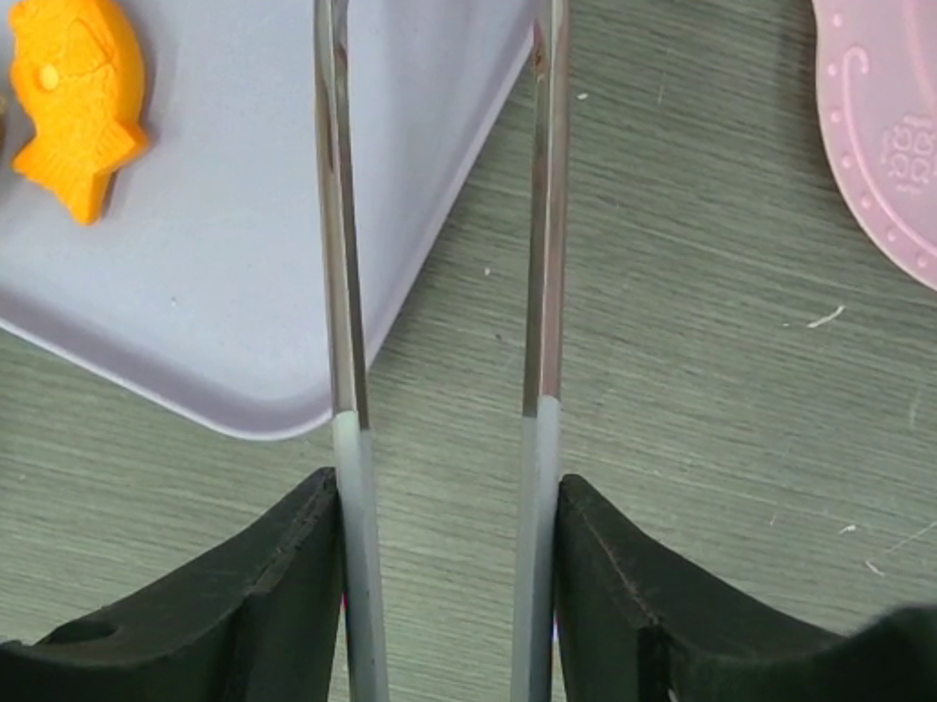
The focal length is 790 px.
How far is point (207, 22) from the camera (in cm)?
22.0
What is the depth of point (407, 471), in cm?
25.5
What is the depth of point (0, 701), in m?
0.041
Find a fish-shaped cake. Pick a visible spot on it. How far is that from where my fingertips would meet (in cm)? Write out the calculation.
Where the fingertips would meet: at (445, 486), depth ≈ 14.9 cm
Fish-shaped cake: at (78, 66), depth ≈ 20.7 cm
Ahead = object depth − fingertip depth = 20.7 − 14.9 = 5.8 cm
Right of the fingertips ≈ -9.9 cm
Down from the fingertips ≈ -10.5 cm
Total distance = √(ahead² + right² + down²) = √(5.8² + (-9.9)² + (-10.5)²) = 15.6 cm
